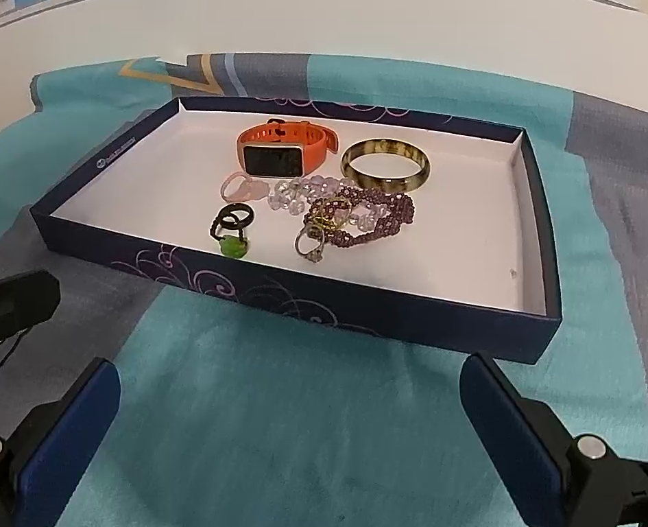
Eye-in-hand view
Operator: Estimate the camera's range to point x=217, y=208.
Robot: ~260 mm
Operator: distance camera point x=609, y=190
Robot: ~262 mm
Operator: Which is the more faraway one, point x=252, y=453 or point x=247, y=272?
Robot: point x=247, y=272
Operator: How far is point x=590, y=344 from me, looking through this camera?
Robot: ~174 mm
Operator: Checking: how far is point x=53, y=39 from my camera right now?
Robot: ~442 mm
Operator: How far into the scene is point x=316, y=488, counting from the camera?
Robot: ~137 mm
